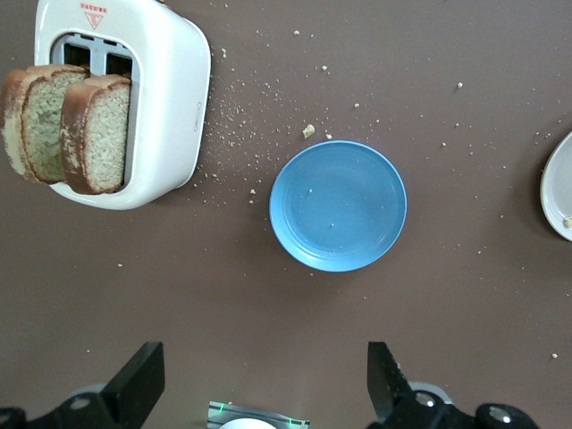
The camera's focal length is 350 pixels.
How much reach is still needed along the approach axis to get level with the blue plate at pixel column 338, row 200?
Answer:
35.8 centimetres.
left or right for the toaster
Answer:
Left.
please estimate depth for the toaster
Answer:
31.9 centimetres.
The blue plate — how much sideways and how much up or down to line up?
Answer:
8.3 centimetres to the right, then 5.7 centimetres up.
